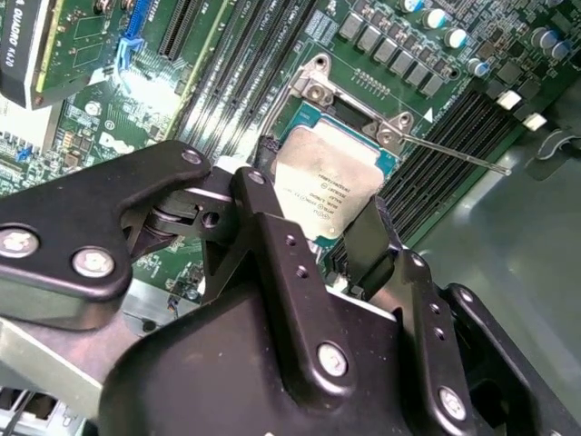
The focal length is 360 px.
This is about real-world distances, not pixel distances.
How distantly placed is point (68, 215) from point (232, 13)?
0.141m

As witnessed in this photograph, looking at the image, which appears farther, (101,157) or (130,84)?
(101,157)

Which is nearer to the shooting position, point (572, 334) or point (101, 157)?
point (572, 334)

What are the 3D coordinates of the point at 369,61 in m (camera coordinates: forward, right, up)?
(0.181, 0.040, 0.078)

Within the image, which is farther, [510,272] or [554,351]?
[510,272]

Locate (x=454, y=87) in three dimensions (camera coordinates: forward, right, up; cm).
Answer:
(18.8, 8.7, 6.8)

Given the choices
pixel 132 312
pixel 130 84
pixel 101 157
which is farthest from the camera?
pixel 132 312

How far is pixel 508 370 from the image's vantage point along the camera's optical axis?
0.305 feet

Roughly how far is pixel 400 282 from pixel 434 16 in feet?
0.420

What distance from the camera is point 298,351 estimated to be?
0.198ft

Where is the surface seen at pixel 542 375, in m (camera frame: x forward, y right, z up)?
(0.140, 0.100, -0.063)

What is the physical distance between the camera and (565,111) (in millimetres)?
186

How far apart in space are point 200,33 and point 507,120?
167 millimetres

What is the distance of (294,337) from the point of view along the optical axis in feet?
0.206

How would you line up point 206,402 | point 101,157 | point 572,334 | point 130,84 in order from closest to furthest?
point 206,402
point 572,334
point 130,84
point 101,157

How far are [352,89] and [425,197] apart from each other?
3.19 inches

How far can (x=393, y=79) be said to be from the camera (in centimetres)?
18.6

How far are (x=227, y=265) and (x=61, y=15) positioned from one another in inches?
3.67

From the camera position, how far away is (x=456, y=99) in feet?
0.628

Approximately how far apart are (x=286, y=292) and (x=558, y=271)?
0.474 feet

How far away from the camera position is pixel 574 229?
0.516 feet

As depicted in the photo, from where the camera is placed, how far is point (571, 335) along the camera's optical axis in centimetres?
13.8

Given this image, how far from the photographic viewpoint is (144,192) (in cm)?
8.2
